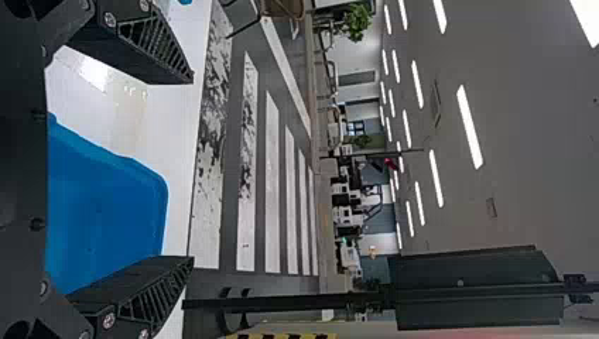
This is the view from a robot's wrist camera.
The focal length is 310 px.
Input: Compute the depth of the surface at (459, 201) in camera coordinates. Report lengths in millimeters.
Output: 5228 millimeters
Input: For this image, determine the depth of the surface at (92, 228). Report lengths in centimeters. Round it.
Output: 36 centimeters
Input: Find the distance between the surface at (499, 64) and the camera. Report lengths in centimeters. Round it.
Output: 338 centimeters
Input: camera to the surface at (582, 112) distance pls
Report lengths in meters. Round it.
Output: 2.22 meters
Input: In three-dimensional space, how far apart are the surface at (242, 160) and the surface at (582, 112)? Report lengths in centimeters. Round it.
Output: 271 centimeters
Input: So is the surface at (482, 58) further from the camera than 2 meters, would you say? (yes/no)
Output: Yes
